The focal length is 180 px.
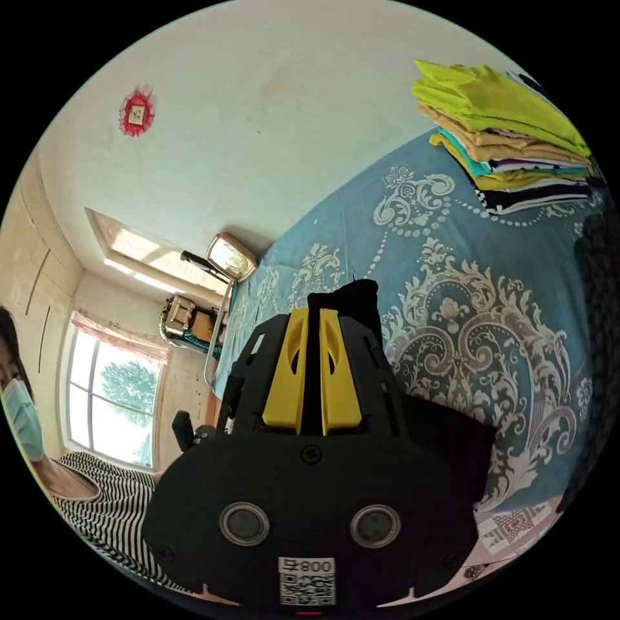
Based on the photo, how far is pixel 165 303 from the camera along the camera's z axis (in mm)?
3205

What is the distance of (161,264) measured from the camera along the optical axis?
2107mm

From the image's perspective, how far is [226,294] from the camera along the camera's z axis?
173.9 centimetres

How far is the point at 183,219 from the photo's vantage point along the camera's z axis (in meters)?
1.199

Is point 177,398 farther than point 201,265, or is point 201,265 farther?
point 177,398

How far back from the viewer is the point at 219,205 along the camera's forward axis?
107.5 centimetres

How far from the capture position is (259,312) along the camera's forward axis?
45.79 inches

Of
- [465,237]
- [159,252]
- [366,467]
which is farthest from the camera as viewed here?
[159,252]

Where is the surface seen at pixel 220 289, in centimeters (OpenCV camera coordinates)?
(-152.1, -42.3, 274.9)

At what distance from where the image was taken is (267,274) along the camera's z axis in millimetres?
1276

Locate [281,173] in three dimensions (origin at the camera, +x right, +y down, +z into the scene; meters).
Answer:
(-0.180, -0.802, 0.841)

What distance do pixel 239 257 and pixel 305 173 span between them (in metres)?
0.943

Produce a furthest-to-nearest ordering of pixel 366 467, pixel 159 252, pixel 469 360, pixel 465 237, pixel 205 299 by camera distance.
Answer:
pixel 205 299 > pixel 159 252 > pixel 465 237 > pixel 469 360 > pixel 366 467

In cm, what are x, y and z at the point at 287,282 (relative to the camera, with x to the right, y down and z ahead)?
(-13.9, -17.7, 98.4)

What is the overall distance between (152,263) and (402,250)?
3269 mm

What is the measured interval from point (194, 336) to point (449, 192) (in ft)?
12.870

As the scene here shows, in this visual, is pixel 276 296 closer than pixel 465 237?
No

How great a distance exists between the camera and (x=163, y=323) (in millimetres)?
2703

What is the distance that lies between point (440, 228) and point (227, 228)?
4.822 feet

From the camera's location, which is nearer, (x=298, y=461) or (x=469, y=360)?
(x=298, y=461)

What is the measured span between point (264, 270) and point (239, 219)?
0.450 meters

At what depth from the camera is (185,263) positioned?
2048 mm

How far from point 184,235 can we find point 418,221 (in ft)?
6.213
